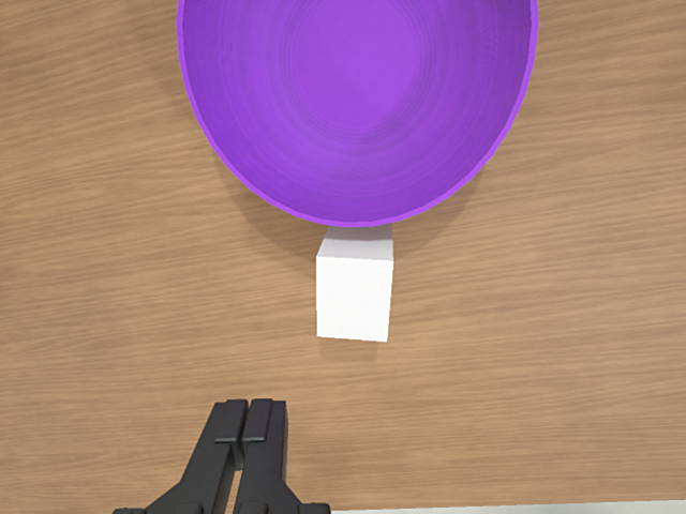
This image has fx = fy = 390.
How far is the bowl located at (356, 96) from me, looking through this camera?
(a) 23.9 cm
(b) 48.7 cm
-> a
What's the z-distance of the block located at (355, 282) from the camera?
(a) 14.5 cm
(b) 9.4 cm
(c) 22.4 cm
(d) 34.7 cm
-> c
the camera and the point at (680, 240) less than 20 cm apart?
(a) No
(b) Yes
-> a
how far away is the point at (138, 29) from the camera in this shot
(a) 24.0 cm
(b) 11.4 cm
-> a
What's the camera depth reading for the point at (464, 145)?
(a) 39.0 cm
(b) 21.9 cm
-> b
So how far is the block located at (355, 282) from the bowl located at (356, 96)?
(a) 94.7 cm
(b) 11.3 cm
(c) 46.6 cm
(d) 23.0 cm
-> b
